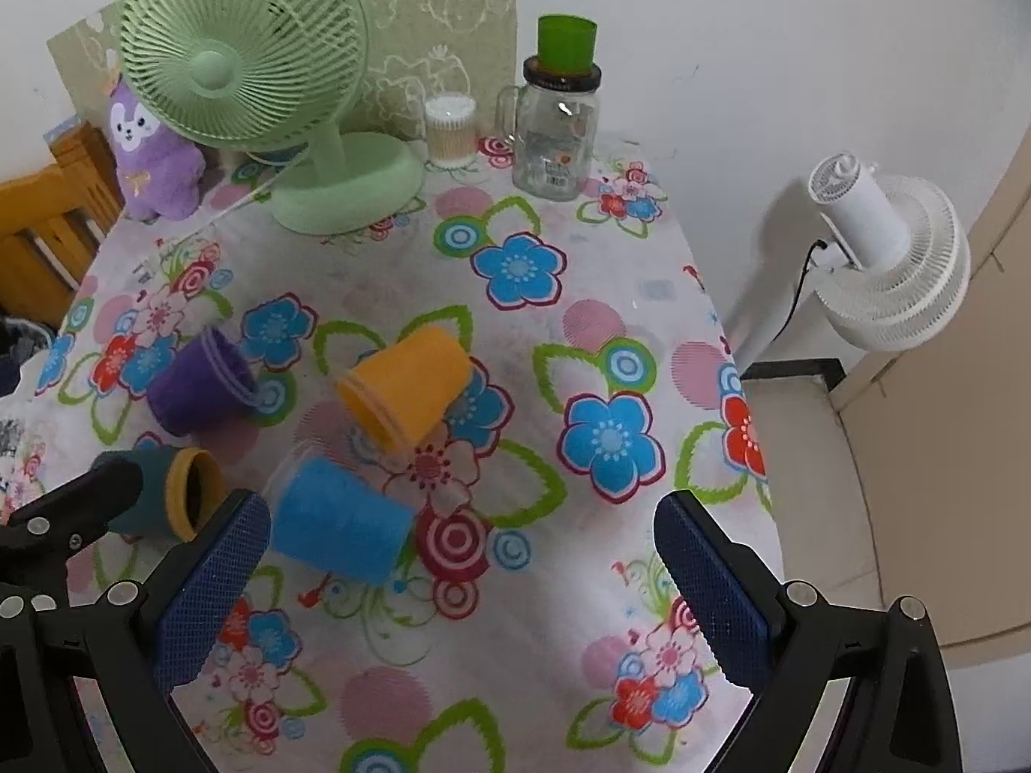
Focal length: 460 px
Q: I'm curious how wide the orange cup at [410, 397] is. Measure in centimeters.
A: roughly 6.1 cm
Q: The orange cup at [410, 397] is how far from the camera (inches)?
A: About 10.8 in from the camera.
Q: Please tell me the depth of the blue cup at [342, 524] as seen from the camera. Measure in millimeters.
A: Approximately 236 mm.
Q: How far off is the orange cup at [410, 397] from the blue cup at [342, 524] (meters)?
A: Around 0.085 m.
